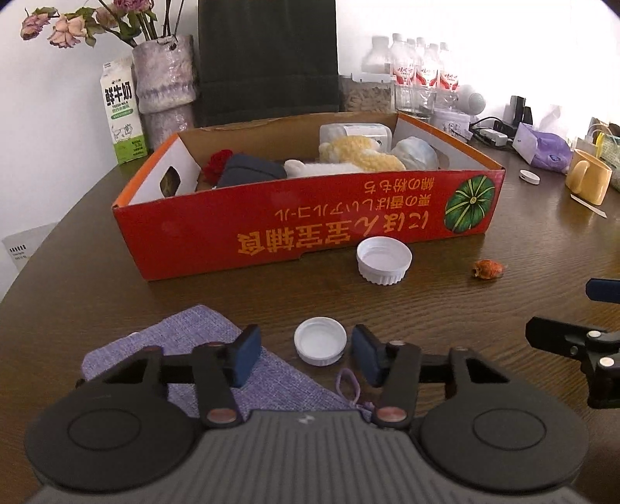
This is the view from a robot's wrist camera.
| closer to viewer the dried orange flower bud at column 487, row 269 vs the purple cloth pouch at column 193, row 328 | the purple cloth pouch |
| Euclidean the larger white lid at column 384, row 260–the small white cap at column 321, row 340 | 82 mm |
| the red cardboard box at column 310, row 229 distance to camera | 210 mm |
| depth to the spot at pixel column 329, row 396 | 135 mm |
